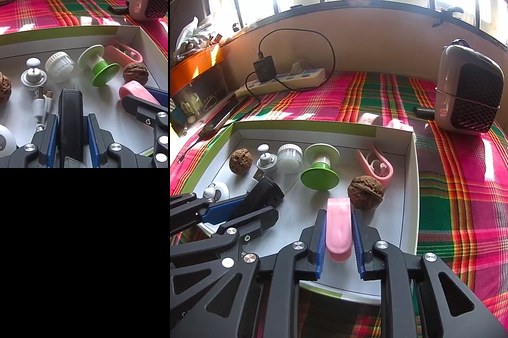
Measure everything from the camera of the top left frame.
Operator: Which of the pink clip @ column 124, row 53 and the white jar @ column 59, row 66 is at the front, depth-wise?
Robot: the white jar
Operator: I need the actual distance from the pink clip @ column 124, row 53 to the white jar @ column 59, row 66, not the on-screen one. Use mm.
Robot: 88 mm
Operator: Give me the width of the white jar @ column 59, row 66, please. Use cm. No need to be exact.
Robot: 3 cm
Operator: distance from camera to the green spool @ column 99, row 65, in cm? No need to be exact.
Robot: 14 cm
